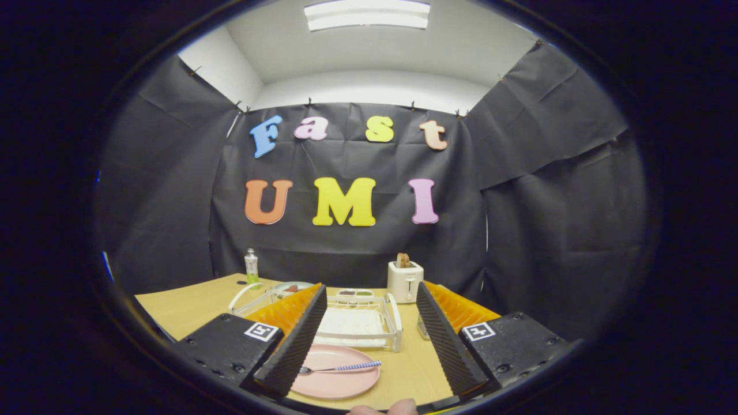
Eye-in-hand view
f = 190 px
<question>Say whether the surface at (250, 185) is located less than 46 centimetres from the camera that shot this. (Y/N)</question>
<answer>N</answer>
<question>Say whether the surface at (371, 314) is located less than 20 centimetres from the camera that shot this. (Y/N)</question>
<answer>N</answer>
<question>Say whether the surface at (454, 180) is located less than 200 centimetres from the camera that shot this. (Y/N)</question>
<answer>Y</answer>
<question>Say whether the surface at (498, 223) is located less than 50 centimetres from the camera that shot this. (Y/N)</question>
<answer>N</answer>
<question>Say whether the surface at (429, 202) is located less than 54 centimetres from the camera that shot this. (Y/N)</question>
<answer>N</answer>
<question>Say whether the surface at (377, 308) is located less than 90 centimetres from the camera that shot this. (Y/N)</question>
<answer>Y</answer>
